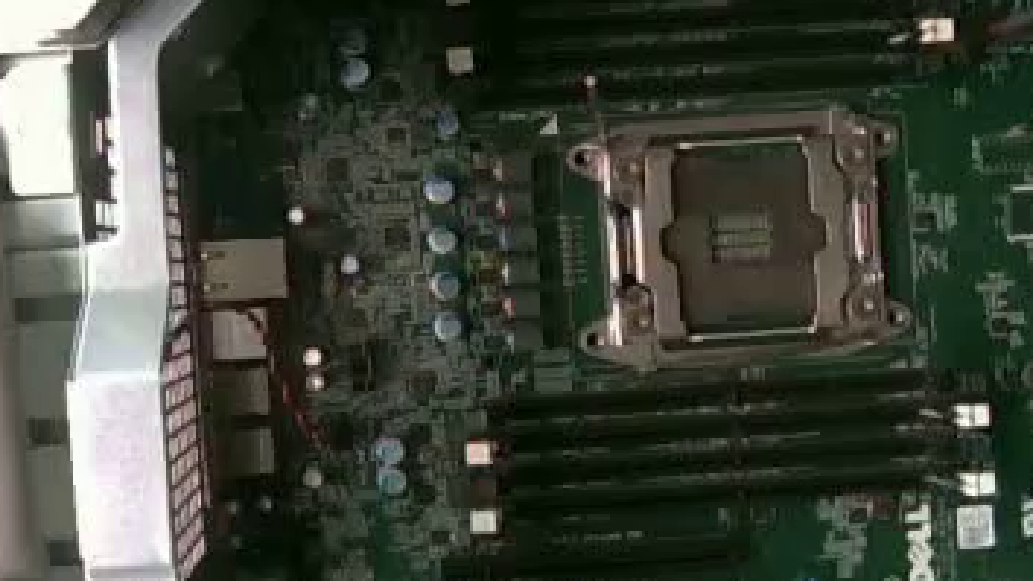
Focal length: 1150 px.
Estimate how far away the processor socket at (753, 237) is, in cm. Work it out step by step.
Actual span: about 8.3 cm
Edges: (606, 249), (877, 227)
Span in pixels = sqrt((877 - 606)^2 + (249 - 227)^2) = 272 px
Depth = focal length * actual span / span in pixels = 1150 * 8.3 / 272 = 35.1 cm
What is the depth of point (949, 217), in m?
0.35
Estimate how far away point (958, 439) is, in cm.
34.5
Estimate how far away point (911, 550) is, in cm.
35.5
